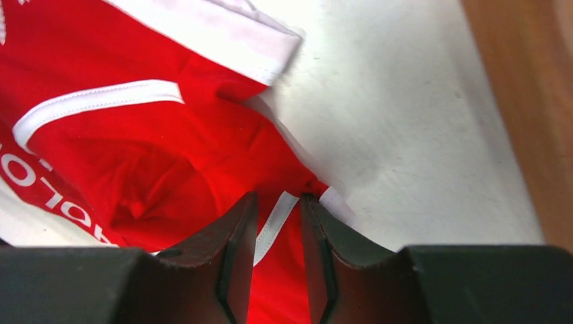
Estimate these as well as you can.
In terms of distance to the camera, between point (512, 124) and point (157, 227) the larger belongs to point (157, 227).
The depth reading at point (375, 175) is 136 millimeters.
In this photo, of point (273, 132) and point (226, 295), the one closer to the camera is point (226, 295).
